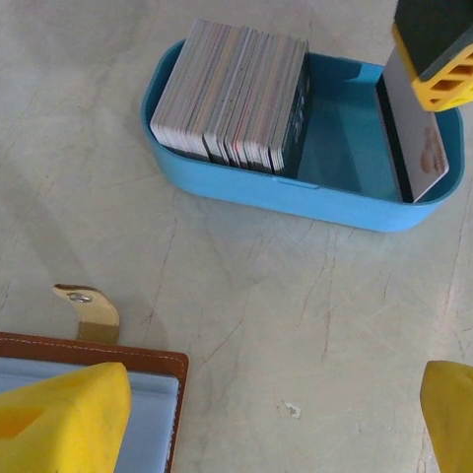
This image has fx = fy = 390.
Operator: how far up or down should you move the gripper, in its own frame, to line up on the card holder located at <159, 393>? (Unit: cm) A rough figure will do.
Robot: down by 8 centimeters
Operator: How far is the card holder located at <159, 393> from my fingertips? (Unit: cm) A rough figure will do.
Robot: 12 centimeters
